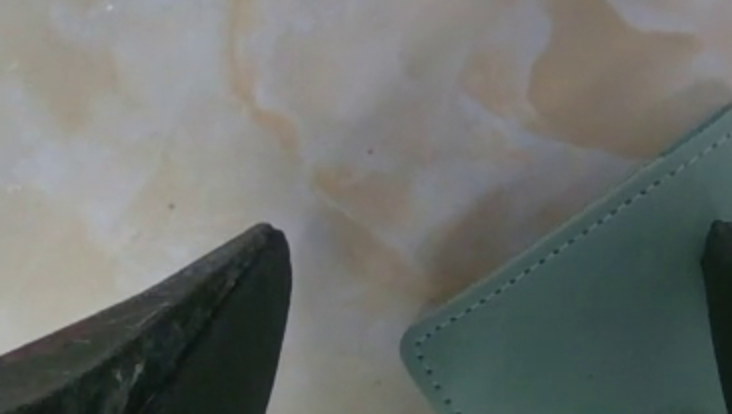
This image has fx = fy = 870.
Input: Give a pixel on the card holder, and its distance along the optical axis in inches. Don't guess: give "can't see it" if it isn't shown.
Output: [609, 329], 6 inches
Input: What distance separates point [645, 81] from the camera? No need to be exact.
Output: 6 inches
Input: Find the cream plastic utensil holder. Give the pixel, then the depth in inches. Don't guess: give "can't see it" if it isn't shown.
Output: can't see it
